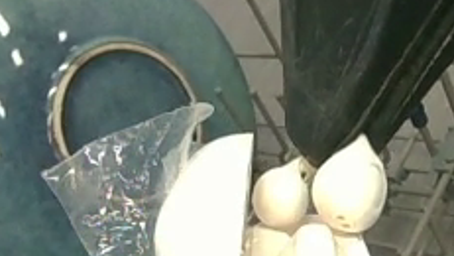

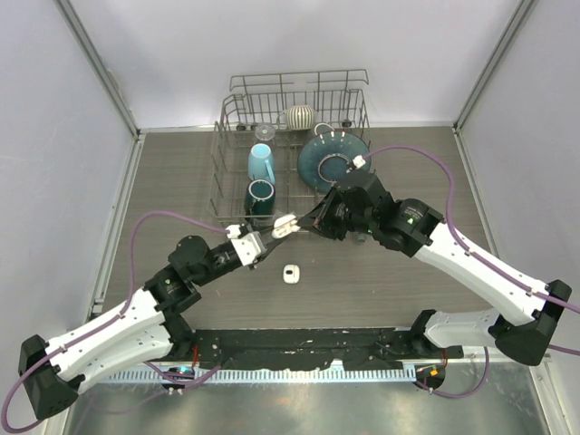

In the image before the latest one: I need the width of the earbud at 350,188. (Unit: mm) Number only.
16
